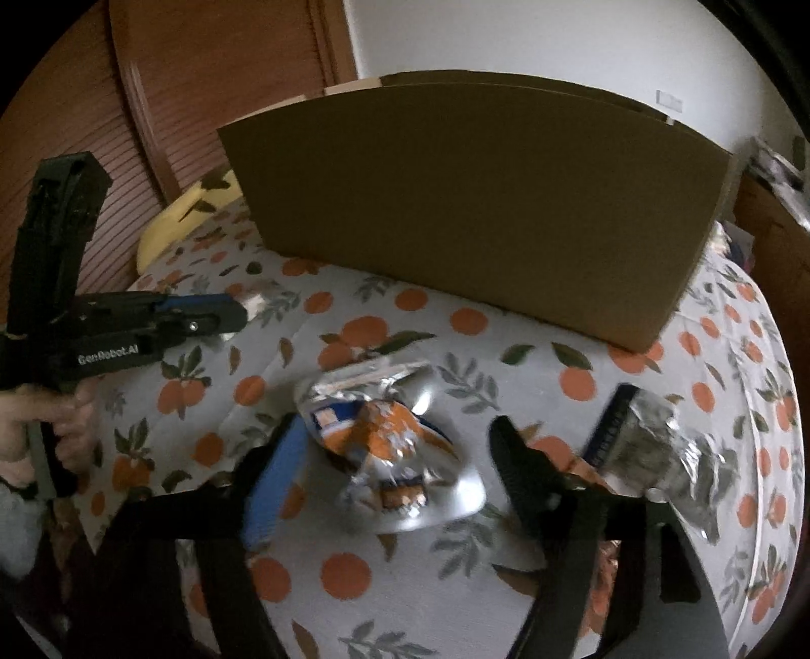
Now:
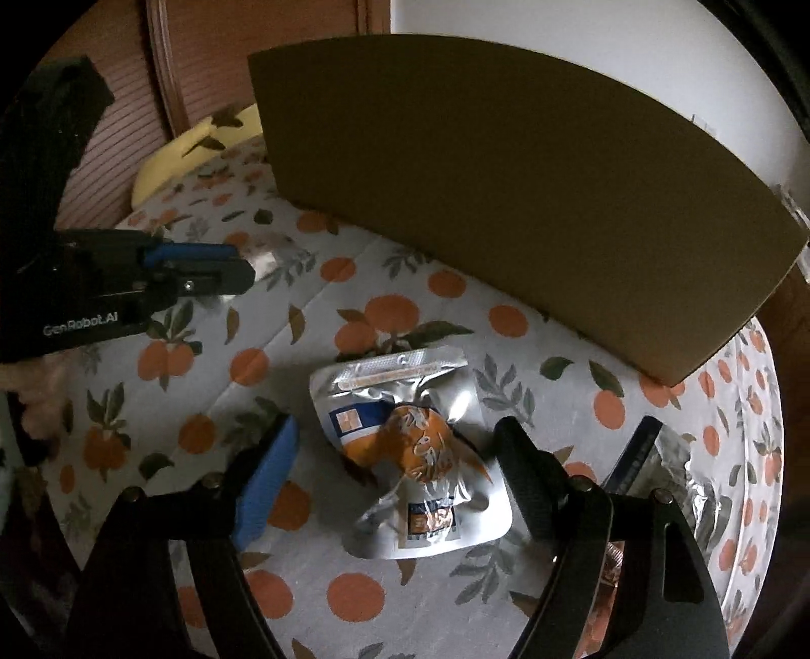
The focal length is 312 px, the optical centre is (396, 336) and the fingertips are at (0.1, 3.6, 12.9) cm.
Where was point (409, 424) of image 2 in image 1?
[374, 414]
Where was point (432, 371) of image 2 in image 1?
[398, 372]
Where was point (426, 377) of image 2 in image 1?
[393, 378]
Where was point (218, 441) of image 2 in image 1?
[227, 453]
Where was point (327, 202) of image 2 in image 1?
[306, 246]
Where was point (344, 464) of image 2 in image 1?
[327, 456]
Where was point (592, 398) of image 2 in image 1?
[558, 376]
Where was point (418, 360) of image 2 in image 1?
[385, 364]
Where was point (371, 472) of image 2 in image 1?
[346, 458]
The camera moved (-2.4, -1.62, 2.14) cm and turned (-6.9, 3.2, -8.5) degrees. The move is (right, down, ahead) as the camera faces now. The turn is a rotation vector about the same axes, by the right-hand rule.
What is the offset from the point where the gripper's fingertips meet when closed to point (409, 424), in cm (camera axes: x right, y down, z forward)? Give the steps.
Match in image 1: (374, 414)
Lens distortion: small
Without the rotation = (374, 414) rotated by (6.9, -3.2, 8.5) degrees = (349, 370)
Shift in x = 349 - 409 = -60 px
Pixels from centre = 349 - 396 = -47 px
Depth = (focal length * move right - pixels from centre * move ahead) / shift = (312 * (-2.4) - (-47) * 2.14) / (-60) = (-748.8 - (-100.58)) / (-60) = -648.22 / (-60) = 10.8 cm
Right of the camera ~ 0.5 cm
Down from the camera ~ 3.2 cm
Offset = (right, down, depth) - fingertips = (0.5, 3.2, 10.8) - (0.1, 3.6, 12.9) = (0.4, -0.4, -2.1) cm
Is that point where the fingertips would close? maybe
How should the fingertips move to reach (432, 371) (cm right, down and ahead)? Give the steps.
Match in image 1: (398, 372)
Lens distortion: small
Without the rotation = (398, 372) rotated by (6.9, -3.2, 8.5) degrees = (378, 333)
Shift in x = 378 - 432 = -54 px
Pixels from centre = 378 - 396 = -18 px
Depth = (focal length * move right - pixels from centre * move ahead) / shift = (312 * (-2.4) - (-18) * 2.14) / (-54) = (-748.8 - (-38.52)) / (-54) = -710.28 / (-54) = 13.2 cm
Right of the camera = (x - centre x) * depth / focal length = (432 - 396) * 13.2 / 312 = 1.5 cm
Down from the camera = (y - centre y) * depth / focal length = (371 - 336) * 13.2 / 312 = 1.5 cm
Offset = (right, down, depth) - fingertips = (1.5, 1.5, 13.2) - (0.1, 3.6, 12.9) = (1.4, -2.1, 0.3) cm
Is that point where the fingertips would close? no
